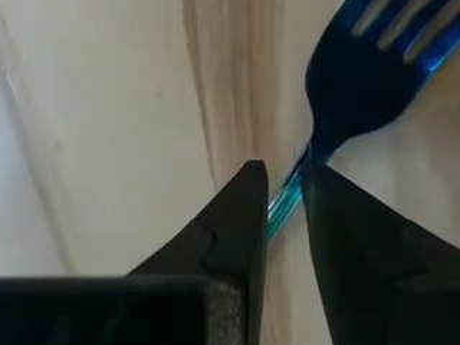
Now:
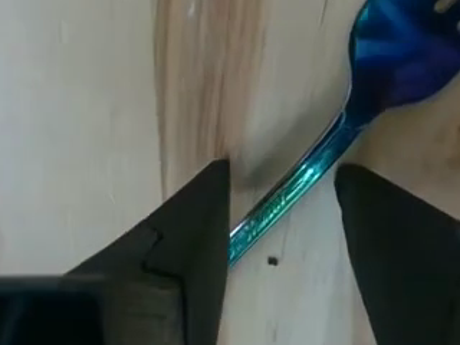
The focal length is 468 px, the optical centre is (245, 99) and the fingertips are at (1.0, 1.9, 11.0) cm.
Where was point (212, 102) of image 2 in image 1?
[242, 73]
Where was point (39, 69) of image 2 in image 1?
[92, 57]
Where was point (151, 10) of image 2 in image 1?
out of view
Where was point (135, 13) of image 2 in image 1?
out of view
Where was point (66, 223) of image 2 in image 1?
[133, 195]
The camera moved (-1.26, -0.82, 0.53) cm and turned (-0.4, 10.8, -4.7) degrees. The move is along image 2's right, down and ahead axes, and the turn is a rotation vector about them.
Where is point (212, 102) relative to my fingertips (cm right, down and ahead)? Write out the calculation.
Match in image 1: (242, 73)
Lens distortion: small
Corrected for the turn = (242, 73) rotated by (0.4, -10.8, 4.7) degrees = (155, 65)
Parallax in x = 155 - 212 = -57 px
Pixels from centre = 155 - 245 = -90 px
Depth = (focal length * move right - pixels from centre * move ahead) / parallax = (468 * (-1.26) - (-90) * 0.53) / (-57) = (-589.68 - (-47.7)) / (-57) = -541.98 / (-57) = 9.5 cm
Right of the camera = (x - centre x) * depth / focal length = (212 - 245) * 9.5 / 468 = -0.7 cm
Down from the camera = (y - centre y) * depth / focal length = (102 - 99) * 9.5 / 468 = 0.1 cm
Offset = (right, down, depth) - fingertips = (-0.7, 0.1, 9.5) - (1.0, 1.9, 11.0) = (-1.7, -1.8, -1.5) cm
Would closing now pinch that exact spot? no
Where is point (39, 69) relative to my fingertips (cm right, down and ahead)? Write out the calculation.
Match in image 1: (92, 57)
Lens distortion: small
Corrected for the turn = (92, 57) rotated by (0.4, -10.8, 4.7) degrees = (-9, 33)
Parallax in x = -9 - 39 = -48 px
Pixels from centre = -9 - 245 = -254 px
Depth = (focal length * move right - pixels from centre * move ahead) / parallax = (468 * (-1.26) - (-254) * 0.53) / (-48) = (-589.68 - (-134.62)) / (-48) = -455.06 / (-48) = 9.5 cm
Right of the camera = (x - centre x) * depth / focal length = (39 - 245) * 9.5 / 468 = -4.2 cm
Down from the camera = (y - centre y) * depth / focal length = (69 - 99) * 9.5 / 468 = -0.6 cm
Offset = (right, down, depth) - fingertips = (-4.2, -0.6, 9.5) - (1.0, 1.9, 11.0) = (-5.2, -2.5, -1.5) cm
Would closing now pinch that exact spot? no
